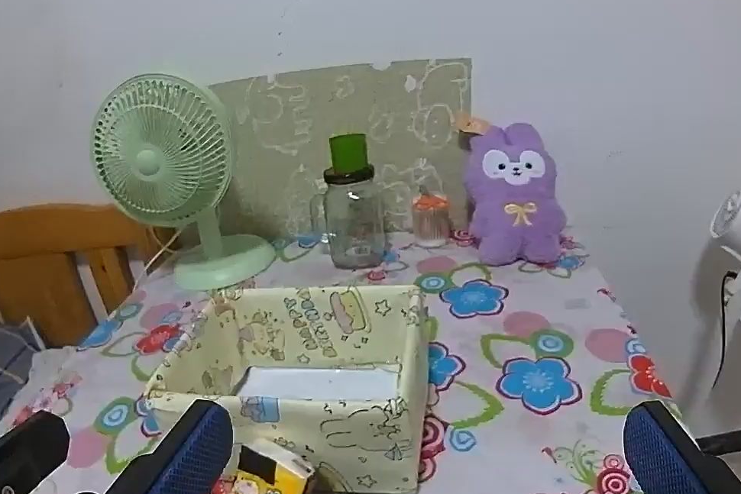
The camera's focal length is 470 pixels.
Q1. Because of the green desk fan, which side of the frame is the risky lane, right or left?
A1. left

Q2. If the arm must stay on the far side of the green desk fan from the purple plush bunny, which side of the green desk fan should it be on, right or left?
A2. left

Q3. Would the centre of the photo get closer to the purple plush bunny if the purple plush bunny were nudged slightly leftward?
A3. yes

